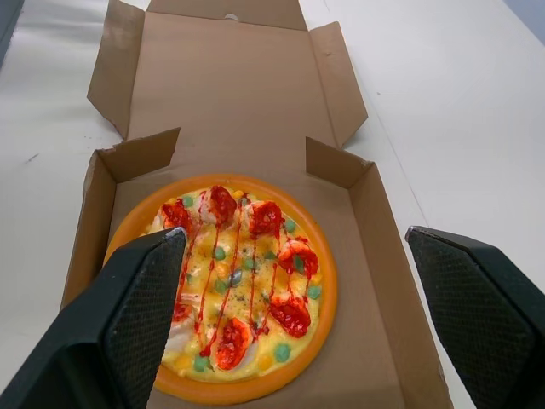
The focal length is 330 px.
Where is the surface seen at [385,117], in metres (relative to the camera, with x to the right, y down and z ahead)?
(0.128, -0.102, 0.381)

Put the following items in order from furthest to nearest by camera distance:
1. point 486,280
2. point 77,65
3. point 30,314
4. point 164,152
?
point 77,65
point 164,152
point 30,314
point 486,280

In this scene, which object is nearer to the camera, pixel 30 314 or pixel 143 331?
pixel 143 331

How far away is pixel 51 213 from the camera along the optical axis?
0.840ft

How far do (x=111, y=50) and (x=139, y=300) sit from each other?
0.332 metres

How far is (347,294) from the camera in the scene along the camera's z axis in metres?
0.268

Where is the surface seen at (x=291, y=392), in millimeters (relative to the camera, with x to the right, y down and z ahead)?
(12, 125, 224)

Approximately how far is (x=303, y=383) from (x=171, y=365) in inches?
3.56

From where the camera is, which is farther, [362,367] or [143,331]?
[362,367]

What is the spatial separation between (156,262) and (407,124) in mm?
369

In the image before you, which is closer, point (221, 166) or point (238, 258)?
point (238, 258)

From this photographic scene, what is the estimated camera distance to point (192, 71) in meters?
0.364

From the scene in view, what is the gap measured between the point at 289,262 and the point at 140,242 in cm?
16.9

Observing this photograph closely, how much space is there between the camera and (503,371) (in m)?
0.064

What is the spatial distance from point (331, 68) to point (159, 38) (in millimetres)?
203

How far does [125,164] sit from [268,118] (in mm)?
152

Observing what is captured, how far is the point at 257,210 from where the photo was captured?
25.4 centimetres

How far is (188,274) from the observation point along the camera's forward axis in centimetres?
22.8

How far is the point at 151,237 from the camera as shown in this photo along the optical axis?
0.087 metres

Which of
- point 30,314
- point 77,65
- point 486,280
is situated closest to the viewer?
point 486,280

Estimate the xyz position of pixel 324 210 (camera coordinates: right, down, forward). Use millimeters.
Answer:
(46, 3, 304)

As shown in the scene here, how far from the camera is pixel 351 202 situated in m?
0.311

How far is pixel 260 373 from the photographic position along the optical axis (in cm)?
20.7
